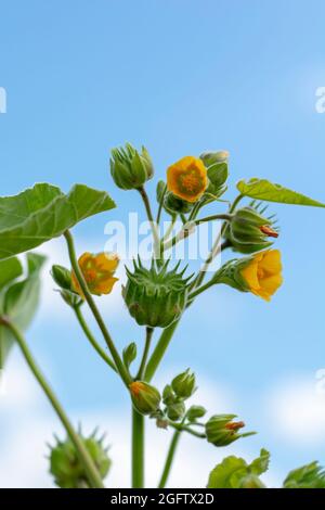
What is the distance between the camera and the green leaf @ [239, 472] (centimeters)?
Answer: 36.5
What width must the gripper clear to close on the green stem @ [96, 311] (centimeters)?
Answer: 0.2
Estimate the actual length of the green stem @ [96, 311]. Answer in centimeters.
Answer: 5.0
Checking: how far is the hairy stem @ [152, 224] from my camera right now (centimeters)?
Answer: 39.9
